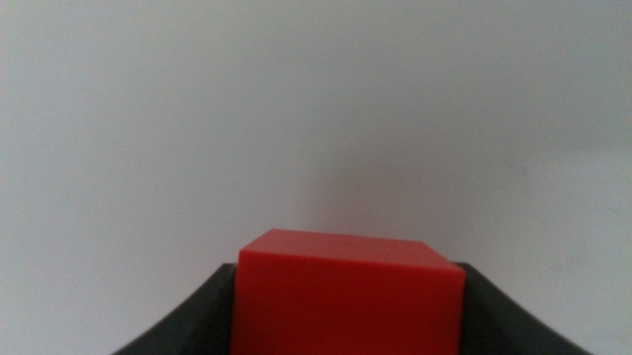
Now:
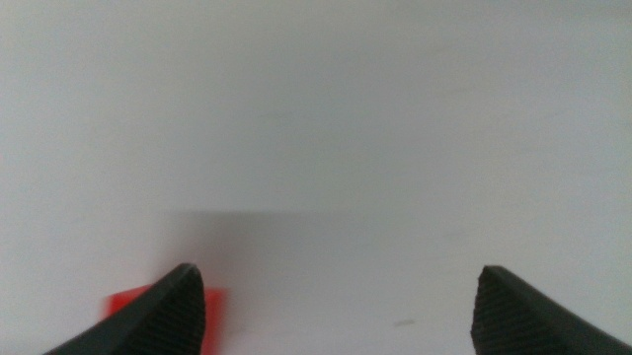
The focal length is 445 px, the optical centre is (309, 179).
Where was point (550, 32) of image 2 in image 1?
out of view
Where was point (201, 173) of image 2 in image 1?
out of view
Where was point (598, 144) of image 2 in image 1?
out of view
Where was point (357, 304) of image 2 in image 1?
out of view
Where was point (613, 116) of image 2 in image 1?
out of view
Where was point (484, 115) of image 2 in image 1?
out of view
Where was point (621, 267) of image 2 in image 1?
out of view
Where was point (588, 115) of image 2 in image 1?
out of view
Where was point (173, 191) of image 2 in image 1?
out of view
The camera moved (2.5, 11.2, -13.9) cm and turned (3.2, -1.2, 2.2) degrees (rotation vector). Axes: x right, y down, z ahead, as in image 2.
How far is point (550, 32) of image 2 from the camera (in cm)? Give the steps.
Same point in image 1: out of view, so can't triangulate
Depth ≈ 29.2 cm
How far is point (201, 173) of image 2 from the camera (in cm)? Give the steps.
Same point in image 1: out of view, so can't triangulate
Depth ≈ 29.5 cm
